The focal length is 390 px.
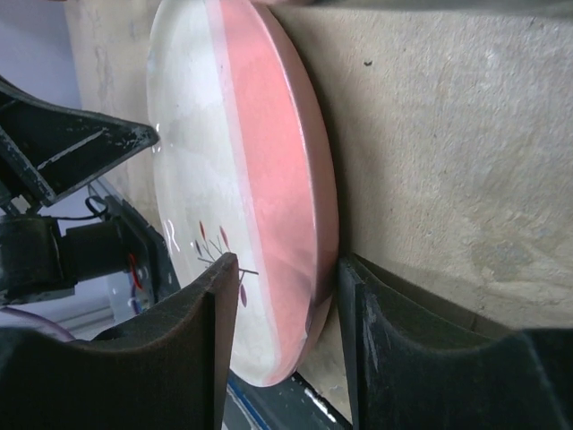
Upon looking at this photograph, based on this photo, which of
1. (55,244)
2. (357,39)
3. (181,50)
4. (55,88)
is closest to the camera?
(357,39)

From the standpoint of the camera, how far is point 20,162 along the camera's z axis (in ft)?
0.774

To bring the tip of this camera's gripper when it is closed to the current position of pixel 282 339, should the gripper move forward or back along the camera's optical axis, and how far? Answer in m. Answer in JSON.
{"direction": "forward", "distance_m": 0.033}

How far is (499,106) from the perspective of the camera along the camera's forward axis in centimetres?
9.2

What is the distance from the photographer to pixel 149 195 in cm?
38.4

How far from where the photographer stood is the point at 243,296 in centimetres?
20.9

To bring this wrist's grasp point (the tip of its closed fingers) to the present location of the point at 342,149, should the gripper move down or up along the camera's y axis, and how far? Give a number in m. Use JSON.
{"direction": "up", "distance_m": 0.041}

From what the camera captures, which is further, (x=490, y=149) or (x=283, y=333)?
(x=283, y=333)

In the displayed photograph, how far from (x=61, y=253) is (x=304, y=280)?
0.347 m

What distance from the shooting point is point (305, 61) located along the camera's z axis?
0.148 meters

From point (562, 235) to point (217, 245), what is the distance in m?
0.183

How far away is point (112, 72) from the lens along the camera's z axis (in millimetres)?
407

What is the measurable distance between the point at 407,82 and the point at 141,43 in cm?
26.5

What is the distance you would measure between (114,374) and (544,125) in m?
0.095

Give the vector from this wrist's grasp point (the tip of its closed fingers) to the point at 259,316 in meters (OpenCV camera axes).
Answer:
(-0.014, 0.034, 0.048)

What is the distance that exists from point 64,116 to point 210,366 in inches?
8.81

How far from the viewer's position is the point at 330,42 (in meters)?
0.135

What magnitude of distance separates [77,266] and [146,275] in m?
0.077

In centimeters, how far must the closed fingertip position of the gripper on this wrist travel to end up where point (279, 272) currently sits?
3.1

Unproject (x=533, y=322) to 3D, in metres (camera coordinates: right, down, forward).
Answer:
(0.062, 0.027, 0.096)

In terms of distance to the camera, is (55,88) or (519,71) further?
(55,88)

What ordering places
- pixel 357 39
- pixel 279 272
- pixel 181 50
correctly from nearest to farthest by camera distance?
1. pixel 357 39
2. pixel 279 272
3. pixel 181 50

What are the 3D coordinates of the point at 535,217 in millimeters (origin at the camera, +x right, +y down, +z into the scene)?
(59, 1, 90)

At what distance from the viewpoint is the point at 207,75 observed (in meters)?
0.206

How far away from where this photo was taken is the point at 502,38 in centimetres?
8.9

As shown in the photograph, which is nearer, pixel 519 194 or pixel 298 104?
pixel 519 194

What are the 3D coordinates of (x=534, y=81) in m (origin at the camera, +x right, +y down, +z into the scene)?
(0.055, -0.030, 0.085)
